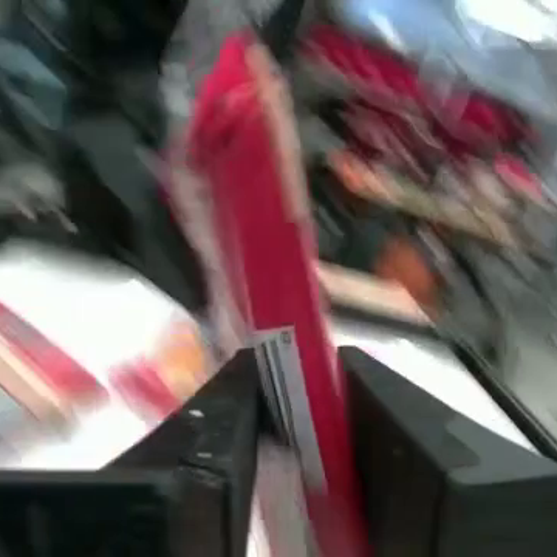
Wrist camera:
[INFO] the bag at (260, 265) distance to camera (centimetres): 8.5
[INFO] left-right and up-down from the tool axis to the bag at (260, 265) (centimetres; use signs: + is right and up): [-0.8, 2.9]
